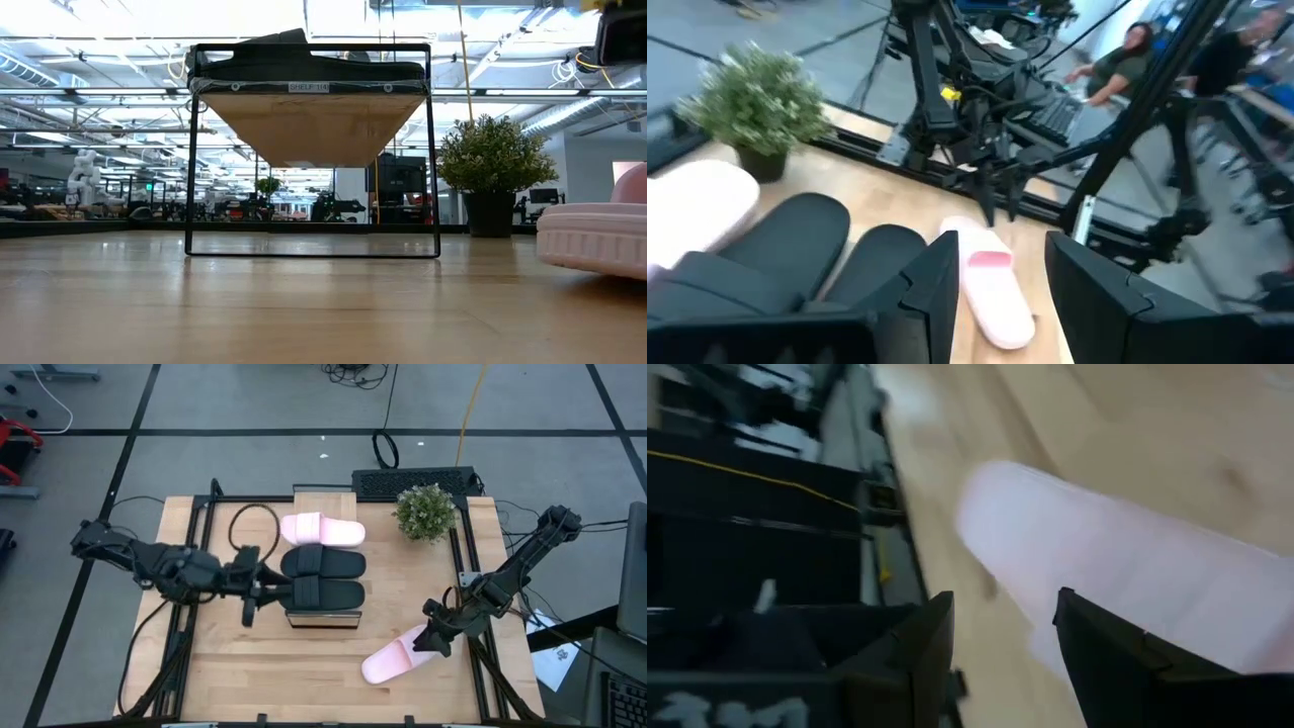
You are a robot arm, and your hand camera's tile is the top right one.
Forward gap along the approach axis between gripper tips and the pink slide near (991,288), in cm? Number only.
33.3
